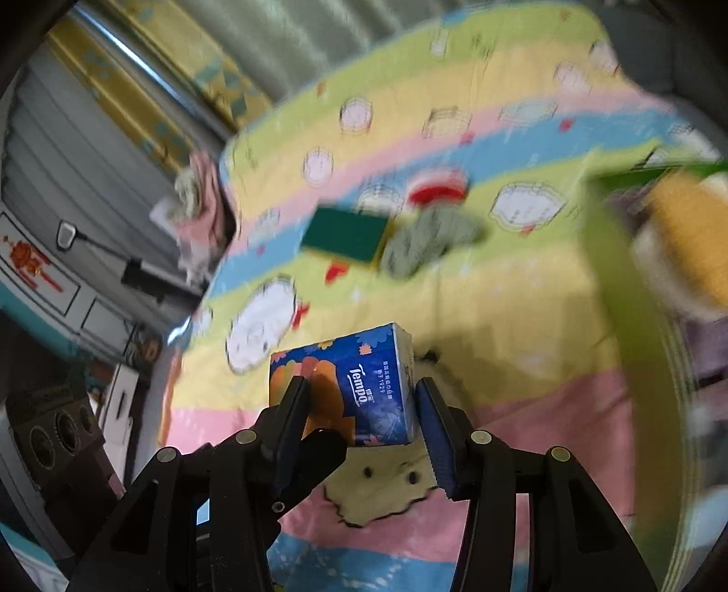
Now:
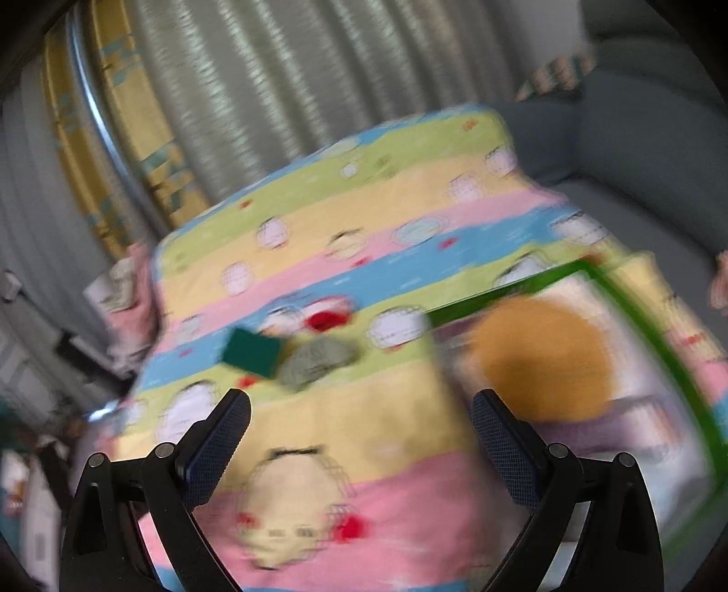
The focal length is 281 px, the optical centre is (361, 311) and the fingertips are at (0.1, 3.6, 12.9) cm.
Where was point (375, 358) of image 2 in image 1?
[505, 238]
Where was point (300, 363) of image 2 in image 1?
[413, 237]
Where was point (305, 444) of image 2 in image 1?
[421, 348]
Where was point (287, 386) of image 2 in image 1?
[394, 270]
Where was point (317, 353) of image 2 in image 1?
[434, 224]
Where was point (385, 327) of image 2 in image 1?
[510, 205]
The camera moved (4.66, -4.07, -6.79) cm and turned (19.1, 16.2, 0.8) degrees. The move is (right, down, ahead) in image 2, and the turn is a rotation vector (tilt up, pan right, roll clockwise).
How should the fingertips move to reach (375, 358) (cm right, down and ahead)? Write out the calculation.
Match in image 1: (505, 238)
Lens distortion: too large to triangulate
Depth: about 33.2 cm
Right of the camera = (x - centre x) * depth / focal length = (375 - 361) * 33.2 / 281 = 1.7 cm
Down from the camera = (y - centre y) * depth / focal length = (358 - 311) * 33.2 / 281 = 5.6 cm
From the fingertips = (right, down, depth) - fingertips = (1.7, 5.6, 33.2) - (0.1, 3.6, 12.9) = (1.6, 2.0, 20.3) cm
Would the fingertips close on that exact spot? no
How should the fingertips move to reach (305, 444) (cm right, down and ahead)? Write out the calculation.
Match in image 1: (421, 348)
Lens distortion: too large to triangulate
Depth: about 27.5 cm
Right of the camera: about -6.0 cm
Down from the camera: about 14.3 cm
From the fingertips = (right, down, depth) - fingertips = (-6.0, 14.3, 27.5) - (0.1, 3.6, 12.9) = (-6.1, 10.7, 14.6) cm
Would the fingertips close on that exact spot? no
